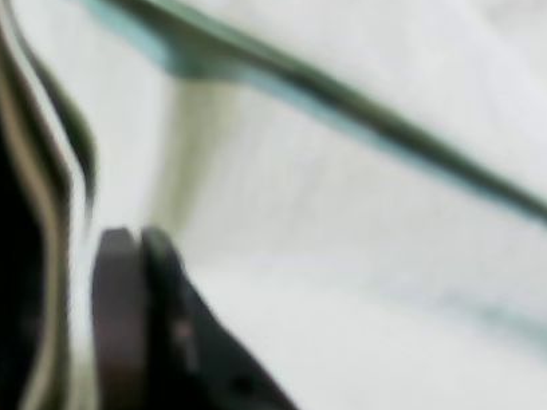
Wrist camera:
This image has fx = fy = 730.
nearer the camera, the surface at (313,354) or the surface at (111,287)	surface at (111,287)
the surface at (188,327) observed depth (m)	0.095
camera depth of the surface at (170,161) (m)	0.132
range to the surface at (317,386) (m)	0.144
